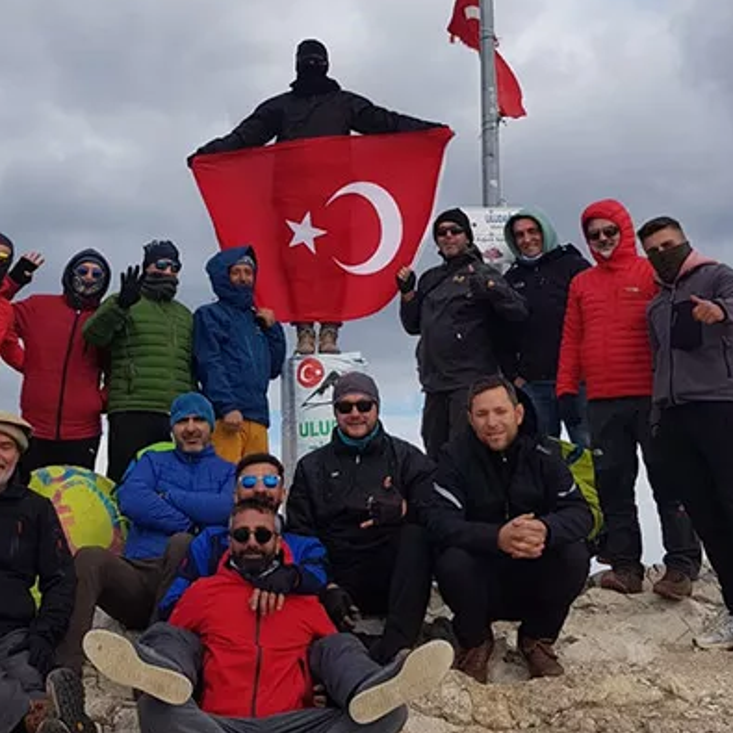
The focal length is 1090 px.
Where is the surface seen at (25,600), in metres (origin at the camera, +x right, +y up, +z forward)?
(-1.81, -1.24, 5.63)

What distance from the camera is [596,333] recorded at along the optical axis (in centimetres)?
753

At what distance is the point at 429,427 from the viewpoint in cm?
817

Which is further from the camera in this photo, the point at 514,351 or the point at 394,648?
the point at 514,351

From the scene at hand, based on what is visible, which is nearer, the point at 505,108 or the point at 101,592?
the point at 101,592

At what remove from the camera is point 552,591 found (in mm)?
6091

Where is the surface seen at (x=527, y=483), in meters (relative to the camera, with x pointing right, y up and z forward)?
(0.90, -0.65, 6.11)

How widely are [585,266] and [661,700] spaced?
12.2 feet

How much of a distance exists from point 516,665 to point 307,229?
5.04 meters

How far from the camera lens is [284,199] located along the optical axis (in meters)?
10.2

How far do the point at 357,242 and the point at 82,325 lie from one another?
125 inches

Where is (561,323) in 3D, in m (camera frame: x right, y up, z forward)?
(1.51, 0.33, 8.53)

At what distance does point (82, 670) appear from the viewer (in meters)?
6.11

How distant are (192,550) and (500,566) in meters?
1.73

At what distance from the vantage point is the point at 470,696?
5.79 meters

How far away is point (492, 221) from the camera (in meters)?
9.86

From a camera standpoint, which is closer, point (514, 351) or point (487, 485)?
point (487, 485)

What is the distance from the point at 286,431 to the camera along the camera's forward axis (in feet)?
30.9

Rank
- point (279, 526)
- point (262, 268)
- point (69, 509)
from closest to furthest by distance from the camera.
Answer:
point (279, 526), point (69, 509), point (262, 268)

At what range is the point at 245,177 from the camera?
33.8 ft

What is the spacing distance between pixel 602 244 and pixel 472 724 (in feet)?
11.3

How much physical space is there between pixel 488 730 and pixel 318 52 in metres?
6.73

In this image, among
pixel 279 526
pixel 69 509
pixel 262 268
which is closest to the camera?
pixel 279 526
